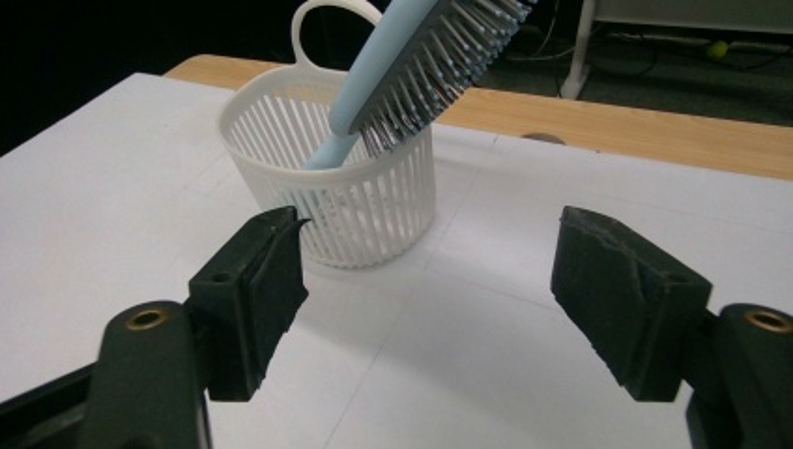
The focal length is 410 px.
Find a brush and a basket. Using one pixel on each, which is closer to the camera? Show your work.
Brush: at (436, 42), depth ≈ 15.4 cm
Basket: at (365, 201), depth ≈ 22.0 cm
Depths: 15.4 < 22.0
Answer: brush
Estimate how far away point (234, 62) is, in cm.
58.3
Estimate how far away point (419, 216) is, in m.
0.26
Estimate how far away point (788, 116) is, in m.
1.31
